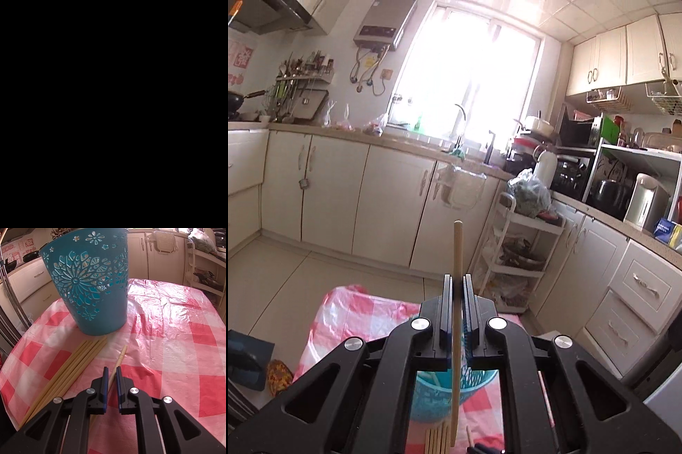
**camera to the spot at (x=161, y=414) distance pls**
In this image, the depth of the spot at (x=161, y=414) is roughly 0.058 metres.

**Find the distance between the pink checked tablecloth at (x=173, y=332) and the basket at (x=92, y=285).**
The 3D distance between the pink checked tablecloth at (x=173, y=332) and the basket at (x=92, y=285) comes to 0.142 metres.

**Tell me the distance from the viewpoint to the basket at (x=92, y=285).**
The camera is separated from the basket at (x=92, y=285) by 0.110 metres.

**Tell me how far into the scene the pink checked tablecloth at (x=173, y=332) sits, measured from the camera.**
The camera is separated from the pink checked tablecloth at (x=173, y=332) by 0.156 metres.

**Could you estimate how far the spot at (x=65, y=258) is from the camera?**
The distance from the camera to the spot at (x=65, y=258) comes out to 0.078 metres.

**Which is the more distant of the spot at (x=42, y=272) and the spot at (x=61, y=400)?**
Between the spot at (x=42, y=272) and the spot at (x=61, y=400), the one lying at greater depth is the spot at (x=42, y=272).

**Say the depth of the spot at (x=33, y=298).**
In this image, the depth of the spot at (x=33, y=298) is roughly 0.858 metres.

